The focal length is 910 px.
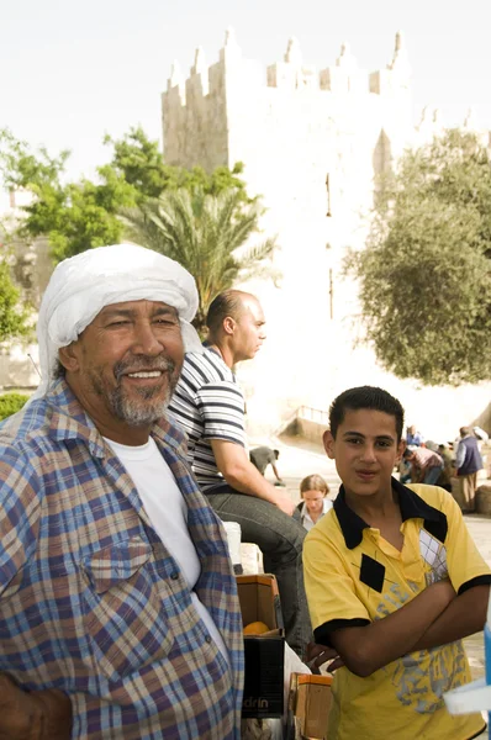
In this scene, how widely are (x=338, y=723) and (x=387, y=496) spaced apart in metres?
0.54

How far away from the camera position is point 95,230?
27.4 m

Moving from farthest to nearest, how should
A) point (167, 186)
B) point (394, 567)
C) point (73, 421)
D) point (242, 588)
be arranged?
point (167, 186)
point (242, 588)
point (394, 567)
point (73, 421)

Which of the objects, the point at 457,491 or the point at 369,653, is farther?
the point at 457,491

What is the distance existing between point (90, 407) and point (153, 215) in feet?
62.4

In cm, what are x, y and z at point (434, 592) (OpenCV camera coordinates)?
(42, 49, 203)

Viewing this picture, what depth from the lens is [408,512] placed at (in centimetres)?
217

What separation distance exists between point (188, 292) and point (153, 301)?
136 mm

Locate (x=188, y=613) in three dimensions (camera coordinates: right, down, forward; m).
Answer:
(-0.11, 0.48, 1.81)

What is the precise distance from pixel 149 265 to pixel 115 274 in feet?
0.30

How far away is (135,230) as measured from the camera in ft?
69.6

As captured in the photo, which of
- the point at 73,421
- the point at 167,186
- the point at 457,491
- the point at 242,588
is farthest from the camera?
the point at 167,186

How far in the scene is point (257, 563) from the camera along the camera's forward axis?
3.47 meters

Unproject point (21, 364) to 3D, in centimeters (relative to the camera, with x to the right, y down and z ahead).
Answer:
(-722, -18, 2942)

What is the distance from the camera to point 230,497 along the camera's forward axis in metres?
3.30

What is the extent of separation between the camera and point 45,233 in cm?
2958

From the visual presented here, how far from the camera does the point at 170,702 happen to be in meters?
1.73

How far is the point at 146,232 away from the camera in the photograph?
68.7 ft

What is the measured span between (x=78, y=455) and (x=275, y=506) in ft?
5.62

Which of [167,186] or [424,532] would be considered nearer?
[424,532]

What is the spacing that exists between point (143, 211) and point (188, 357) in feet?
64.2

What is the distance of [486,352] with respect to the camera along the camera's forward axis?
17.8 meters
